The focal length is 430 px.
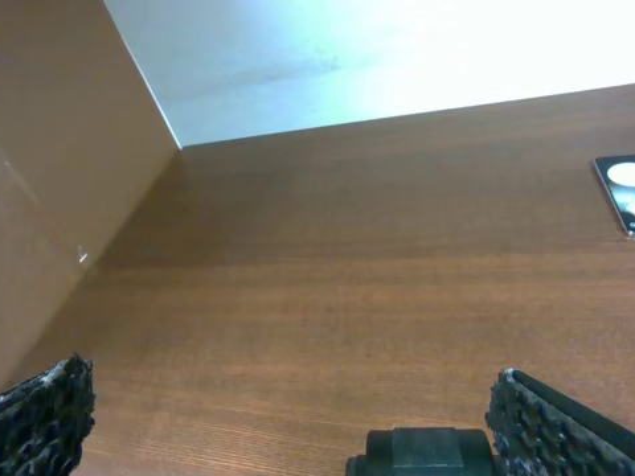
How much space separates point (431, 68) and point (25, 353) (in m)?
0.833

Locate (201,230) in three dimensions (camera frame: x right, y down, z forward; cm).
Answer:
(-19.9, -1.2, 73.0)

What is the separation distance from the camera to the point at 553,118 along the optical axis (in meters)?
0.757

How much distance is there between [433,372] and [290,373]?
0.503 ft

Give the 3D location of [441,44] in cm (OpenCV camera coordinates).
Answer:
(22.5, -35.4, 79.2)

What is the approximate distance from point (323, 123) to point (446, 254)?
47.9cm

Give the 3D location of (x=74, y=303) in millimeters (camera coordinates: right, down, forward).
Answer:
(-380, 103, 653)

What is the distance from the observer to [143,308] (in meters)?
0.611

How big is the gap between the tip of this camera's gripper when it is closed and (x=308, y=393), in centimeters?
38.3

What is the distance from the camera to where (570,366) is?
0.418m

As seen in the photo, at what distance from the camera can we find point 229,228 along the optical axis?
71.9cm

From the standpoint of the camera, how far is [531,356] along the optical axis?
1.425 feet

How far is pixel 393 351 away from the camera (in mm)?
472

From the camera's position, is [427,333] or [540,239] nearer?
[427,333]

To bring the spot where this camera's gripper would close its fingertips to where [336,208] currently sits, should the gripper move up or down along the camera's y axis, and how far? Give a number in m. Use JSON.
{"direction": "up", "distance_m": 0.082}

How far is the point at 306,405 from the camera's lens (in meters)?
0.445

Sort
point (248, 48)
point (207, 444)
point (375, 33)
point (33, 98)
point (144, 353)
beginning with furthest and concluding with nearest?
point (248, 48)
point (375, 33)
point (33, 98)
point (144, 353)
point (207, 444)

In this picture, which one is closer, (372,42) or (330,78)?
(372,42)

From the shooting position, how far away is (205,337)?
0.543 metres

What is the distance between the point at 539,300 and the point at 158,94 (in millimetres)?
851

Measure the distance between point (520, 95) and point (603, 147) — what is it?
217mm

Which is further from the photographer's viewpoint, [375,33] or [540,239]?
[375,33]

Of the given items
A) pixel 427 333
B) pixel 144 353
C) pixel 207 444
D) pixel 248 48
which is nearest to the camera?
pixel 207 444

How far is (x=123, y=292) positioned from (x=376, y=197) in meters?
0.421

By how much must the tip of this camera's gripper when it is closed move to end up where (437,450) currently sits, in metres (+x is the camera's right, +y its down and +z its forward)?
(0.069, 0.080, 0.137)

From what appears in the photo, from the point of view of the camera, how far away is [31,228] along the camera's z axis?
2.046 feet

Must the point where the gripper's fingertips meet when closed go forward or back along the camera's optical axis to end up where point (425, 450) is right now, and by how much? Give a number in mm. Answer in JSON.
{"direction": "forward", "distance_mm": 138}
